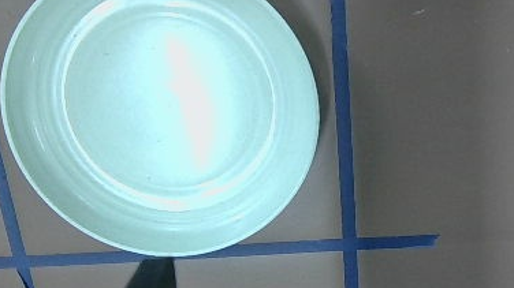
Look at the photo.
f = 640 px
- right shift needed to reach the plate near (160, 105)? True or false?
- False
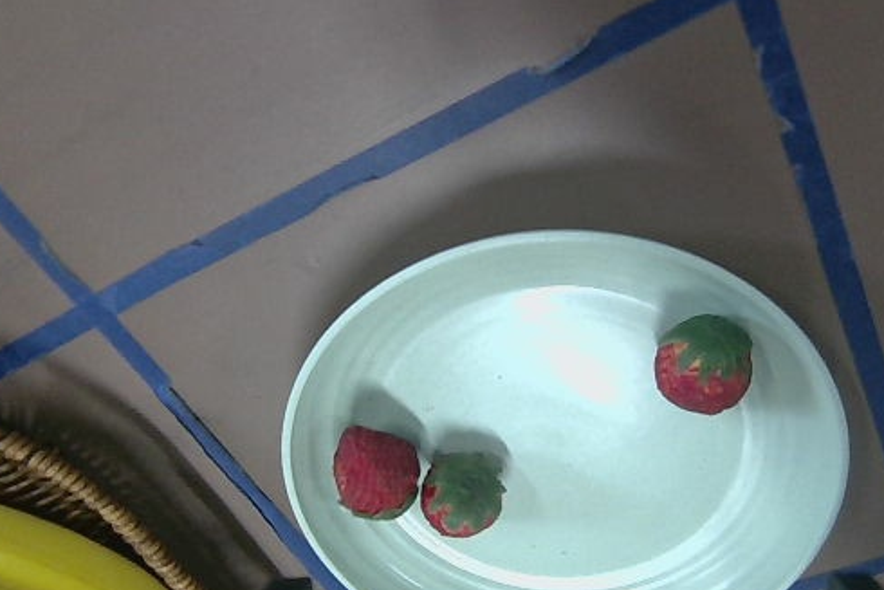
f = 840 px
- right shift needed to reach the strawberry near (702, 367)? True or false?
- True
